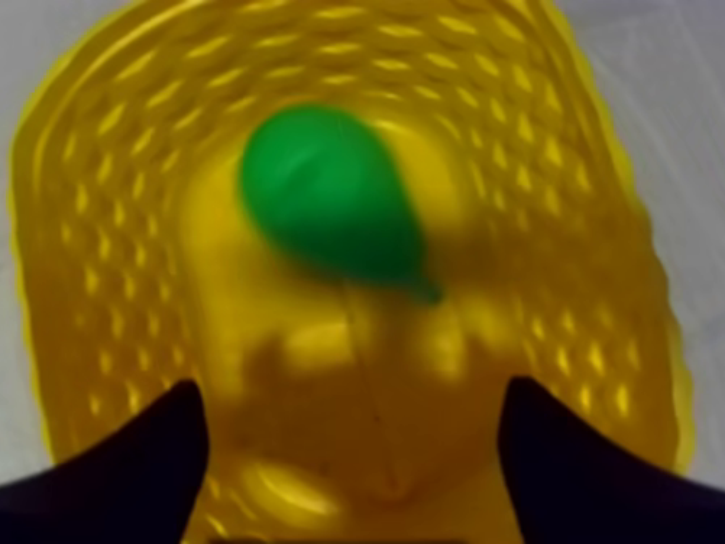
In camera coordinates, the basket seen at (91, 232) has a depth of 182 mm.
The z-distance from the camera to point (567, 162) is 178 mm.
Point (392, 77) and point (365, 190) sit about 51 mm from each other.
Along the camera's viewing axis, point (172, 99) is 201 mm out.
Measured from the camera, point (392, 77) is 231 mm away.
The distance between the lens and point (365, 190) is 235 mm.
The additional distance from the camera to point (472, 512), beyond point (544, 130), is 35 mm.
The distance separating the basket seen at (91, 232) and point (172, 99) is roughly 60 mm.
